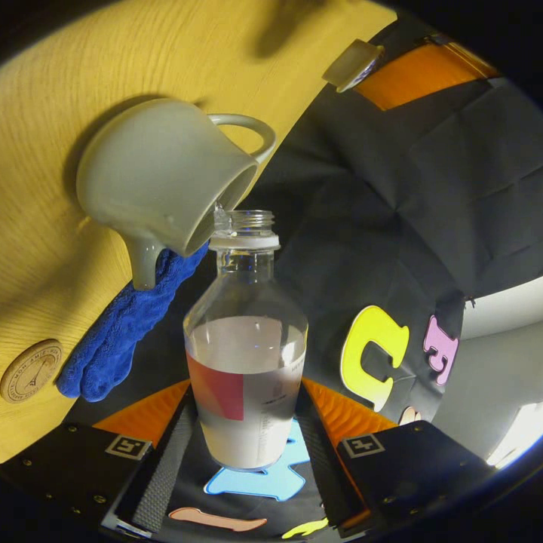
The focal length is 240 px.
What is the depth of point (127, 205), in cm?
6.8
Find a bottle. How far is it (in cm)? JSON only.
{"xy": [244, 325], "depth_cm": 9.2}
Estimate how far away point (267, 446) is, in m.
0.106
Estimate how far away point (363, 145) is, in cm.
51.6
